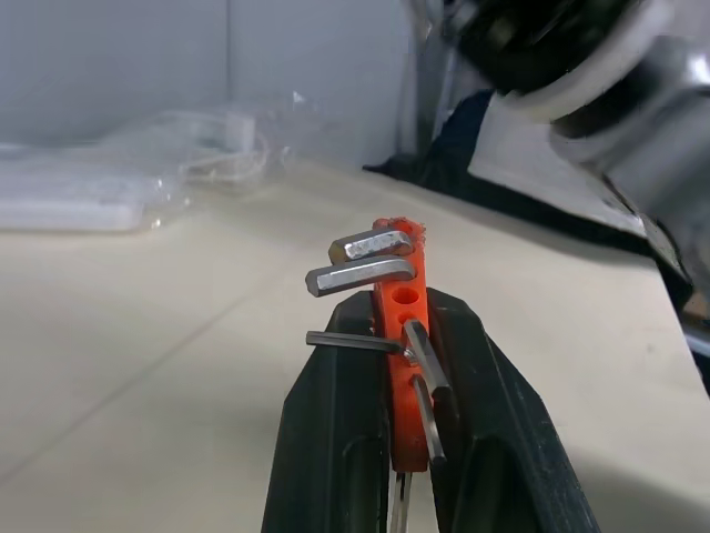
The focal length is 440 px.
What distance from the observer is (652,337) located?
44.1 centimetres

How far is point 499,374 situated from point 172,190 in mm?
453

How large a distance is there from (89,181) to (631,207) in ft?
1.506

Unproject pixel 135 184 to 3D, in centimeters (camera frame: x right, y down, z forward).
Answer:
(-22.0, -8.5, 43.9)

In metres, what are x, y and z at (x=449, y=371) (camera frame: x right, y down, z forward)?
(0.015, 0.016, 0.068)

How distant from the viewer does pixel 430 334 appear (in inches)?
3.04

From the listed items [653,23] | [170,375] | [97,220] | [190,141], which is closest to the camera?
[653,23]

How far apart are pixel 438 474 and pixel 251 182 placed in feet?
1.769

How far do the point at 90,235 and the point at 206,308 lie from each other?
161 millimetres

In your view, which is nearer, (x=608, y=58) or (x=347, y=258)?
(x=347, y=258)

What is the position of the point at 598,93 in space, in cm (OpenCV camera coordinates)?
(8.7, -6.3, 15.5)

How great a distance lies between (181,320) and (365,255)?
0.295m

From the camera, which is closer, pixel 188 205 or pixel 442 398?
pixel 442 398

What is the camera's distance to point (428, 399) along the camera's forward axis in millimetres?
66

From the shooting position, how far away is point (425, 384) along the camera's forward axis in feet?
0.218

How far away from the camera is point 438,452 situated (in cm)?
6.2

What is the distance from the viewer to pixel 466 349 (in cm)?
7.2

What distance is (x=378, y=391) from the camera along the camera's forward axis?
0.063 m

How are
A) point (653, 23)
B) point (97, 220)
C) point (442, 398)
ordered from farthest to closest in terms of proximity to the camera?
point (97, 220) > point (653, 23) > point (442, 398)

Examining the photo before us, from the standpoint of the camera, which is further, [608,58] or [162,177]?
[162,177]

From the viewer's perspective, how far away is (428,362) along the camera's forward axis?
67mm

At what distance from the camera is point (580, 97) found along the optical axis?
0.153m

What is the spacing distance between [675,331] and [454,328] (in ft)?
1.649
